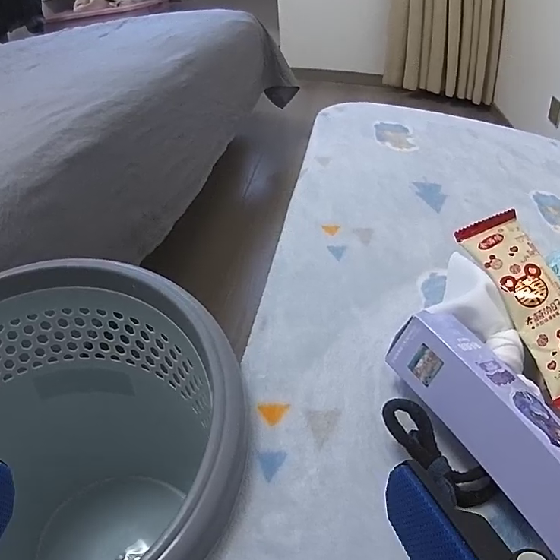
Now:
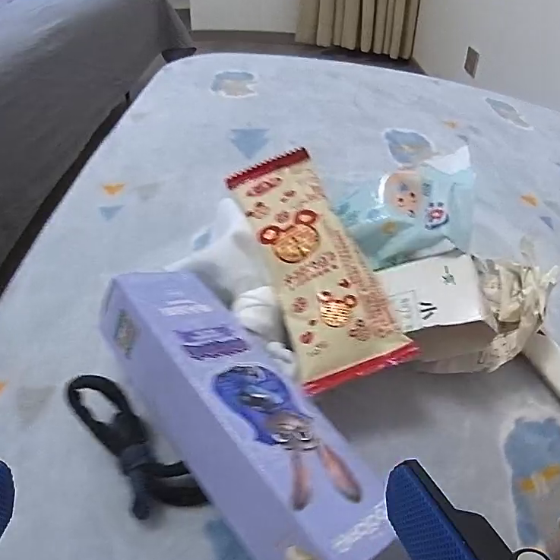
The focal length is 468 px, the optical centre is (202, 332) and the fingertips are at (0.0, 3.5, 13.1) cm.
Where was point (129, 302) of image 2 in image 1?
[433, 338]
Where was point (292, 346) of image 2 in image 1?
[539, 373]
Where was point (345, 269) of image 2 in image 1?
out of view
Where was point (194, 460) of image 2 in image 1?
[495, 464]
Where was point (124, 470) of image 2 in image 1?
[436, 479]
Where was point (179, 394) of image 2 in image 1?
[488, 412]
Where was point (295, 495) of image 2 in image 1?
out of view
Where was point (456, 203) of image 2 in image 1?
out of view
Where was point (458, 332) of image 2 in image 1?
out of view
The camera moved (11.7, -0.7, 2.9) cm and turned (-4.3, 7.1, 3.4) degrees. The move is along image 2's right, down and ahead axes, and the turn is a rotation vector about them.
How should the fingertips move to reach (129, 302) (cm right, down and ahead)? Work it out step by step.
Same point in image 1: (433, 338)
Lens distortion: too large to triangulate
Depth by eye ≈ 19.0 cm
Right of the camera = (x − centre x) × depth ÷ focal length = (129 − 202) × 19.0 ÷ 468 = -3.0 cm
Down from the camera = (y − centre y) × depth ÷ focal length = (302 − 332) × 19.0 ÷ 468 = -1.2 cm
From the fingertips = (right, down, depth) − fingertips = (-3.0, -1.2, 19.0) − (0.0, 3.5, 13.1) = (-3.0, -4.7, 5.9) cm
Between the fingers? no
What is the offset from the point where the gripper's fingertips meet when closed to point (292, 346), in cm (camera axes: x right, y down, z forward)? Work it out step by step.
Same point in image 1: (539, 373)
Lens distortion: too large to triangulate
Depth by eye ≈ 19.5 cm
Right of the camera = (x − centre x) × depth ÷ focal length = (292 − 202) × 19.5 ÷ 468 = 3.8 cm
Down from the camera = (y − centre y) × depth ÷ focal length = (346 − 332) × 19.5 ÷ 468 = 0.6 cm
From the fingertips = (right, down, depth) − fingertips = (3.8, 0.6, 19.5) − (0.0, 3.5, 13.1) = (3.8, -2.9, 6.4) cm
Between the fingers? no
